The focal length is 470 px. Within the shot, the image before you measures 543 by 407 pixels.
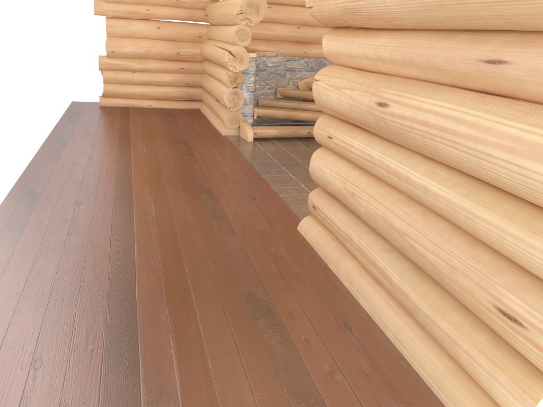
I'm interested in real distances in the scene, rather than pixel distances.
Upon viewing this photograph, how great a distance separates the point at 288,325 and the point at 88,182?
11.9ft

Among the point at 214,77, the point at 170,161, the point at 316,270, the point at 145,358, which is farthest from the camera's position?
the point at 214,77

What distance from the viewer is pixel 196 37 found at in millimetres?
11048

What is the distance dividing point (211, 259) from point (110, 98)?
8.23m

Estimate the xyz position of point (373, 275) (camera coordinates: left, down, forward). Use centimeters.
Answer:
(-77, 54, 354)

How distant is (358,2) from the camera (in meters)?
3.48

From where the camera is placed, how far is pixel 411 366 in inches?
114

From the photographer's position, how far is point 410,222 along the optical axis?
2998 millimetres

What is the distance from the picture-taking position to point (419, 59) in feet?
9.84

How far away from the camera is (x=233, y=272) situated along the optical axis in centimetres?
386

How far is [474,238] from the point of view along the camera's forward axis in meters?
2.59

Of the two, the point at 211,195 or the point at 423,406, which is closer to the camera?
the point at 423,406

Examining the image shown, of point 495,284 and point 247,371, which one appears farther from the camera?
point 247,371

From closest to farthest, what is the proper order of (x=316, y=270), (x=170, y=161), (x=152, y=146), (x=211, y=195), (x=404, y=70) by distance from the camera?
(x=404, y=70)
(x=316, y=270)
(x=211, y=195)
(x=170, y=161)
(x=152, y=146)

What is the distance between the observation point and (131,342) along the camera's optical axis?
115 inches

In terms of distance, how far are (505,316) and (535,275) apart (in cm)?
24

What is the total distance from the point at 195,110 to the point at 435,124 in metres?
9.28

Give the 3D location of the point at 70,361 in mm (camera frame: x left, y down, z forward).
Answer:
(1163, 915, 2717)

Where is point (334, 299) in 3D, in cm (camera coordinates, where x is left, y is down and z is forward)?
(-48, 73, 356)

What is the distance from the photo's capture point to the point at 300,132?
8.88 metres

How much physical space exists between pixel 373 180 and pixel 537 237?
158 cm

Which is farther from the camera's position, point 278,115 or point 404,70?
point 278,115

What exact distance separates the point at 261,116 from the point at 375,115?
19.7 ft
